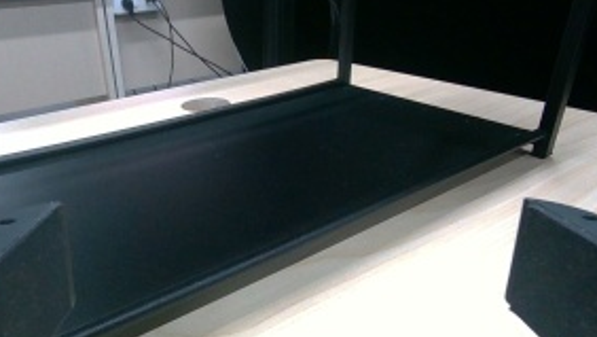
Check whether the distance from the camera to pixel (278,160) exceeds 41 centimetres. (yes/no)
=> No.
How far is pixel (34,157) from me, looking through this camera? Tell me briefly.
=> Estimated at 21.8 centimetres.
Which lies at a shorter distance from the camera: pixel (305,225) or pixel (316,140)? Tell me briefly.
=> Should be pixel (305,225).
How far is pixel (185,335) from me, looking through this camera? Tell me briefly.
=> The camera is 12.9 centimetres from pixel (185,335).
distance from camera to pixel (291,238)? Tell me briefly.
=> Close to 15.9 centimetres.
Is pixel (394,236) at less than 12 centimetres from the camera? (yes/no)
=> No.
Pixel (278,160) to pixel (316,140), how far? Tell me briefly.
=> About 3.3 centimetres apart.
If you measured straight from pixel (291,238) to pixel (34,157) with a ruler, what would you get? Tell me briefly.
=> Best guess: 14.5 centimetres.
